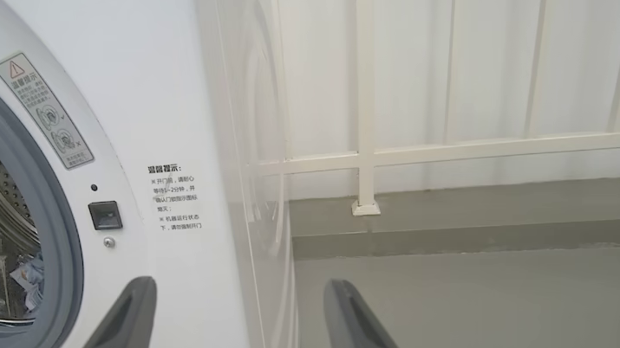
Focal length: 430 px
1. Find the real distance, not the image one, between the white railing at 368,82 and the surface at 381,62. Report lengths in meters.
Best guess: 0.094 m.
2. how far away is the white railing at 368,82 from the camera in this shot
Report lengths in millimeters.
1204 mm or so.
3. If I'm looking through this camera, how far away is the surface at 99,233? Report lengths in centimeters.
The camera is 30.2 cm from the surface at 99,233.
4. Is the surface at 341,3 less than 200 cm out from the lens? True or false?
true
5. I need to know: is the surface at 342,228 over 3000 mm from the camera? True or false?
false
